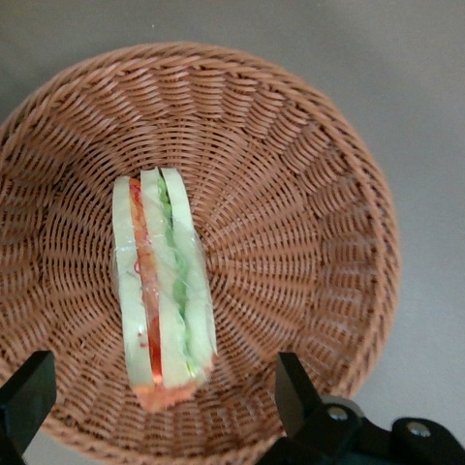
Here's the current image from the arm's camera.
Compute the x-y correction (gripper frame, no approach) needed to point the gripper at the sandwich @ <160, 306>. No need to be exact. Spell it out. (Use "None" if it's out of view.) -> six millimetres left, eleven millimetres up
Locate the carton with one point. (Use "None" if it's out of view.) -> None
